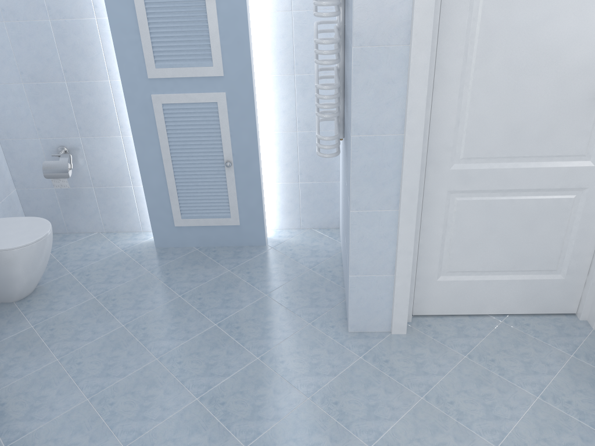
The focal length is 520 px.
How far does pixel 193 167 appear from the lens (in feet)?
9.72

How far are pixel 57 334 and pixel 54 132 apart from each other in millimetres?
1248

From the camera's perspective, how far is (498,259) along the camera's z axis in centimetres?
240

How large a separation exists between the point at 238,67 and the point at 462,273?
1529 mm

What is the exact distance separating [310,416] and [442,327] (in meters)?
0.82

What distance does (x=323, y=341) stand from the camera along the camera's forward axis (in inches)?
96.5

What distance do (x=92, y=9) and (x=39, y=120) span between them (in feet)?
2.49

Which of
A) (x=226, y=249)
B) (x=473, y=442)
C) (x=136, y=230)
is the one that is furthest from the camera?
(x=136, y=230)

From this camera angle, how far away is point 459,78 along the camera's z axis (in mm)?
1990

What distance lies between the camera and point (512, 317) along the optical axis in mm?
2545

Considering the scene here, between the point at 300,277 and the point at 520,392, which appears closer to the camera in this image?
the point at 520,392

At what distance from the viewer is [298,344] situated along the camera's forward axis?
8.00 ft

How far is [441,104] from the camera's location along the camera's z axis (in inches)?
80.4

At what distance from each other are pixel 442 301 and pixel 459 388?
1.56 feet

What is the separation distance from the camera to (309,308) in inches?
105

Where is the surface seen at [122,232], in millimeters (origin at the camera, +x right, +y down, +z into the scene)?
(-1161, 64, 3425)

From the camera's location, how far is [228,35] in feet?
8.52

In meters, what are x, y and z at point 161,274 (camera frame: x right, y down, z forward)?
(-0.79, 0.30, 2.99)

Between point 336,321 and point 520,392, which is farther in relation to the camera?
point 336,321

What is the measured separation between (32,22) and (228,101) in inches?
45.1

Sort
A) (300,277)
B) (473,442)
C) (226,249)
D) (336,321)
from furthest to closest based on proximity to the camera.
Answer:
(226,249) > (300,277) > (336,321) > (473,442)

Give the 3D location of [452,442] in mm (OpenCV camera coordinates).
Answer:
(587, 828, 1946)
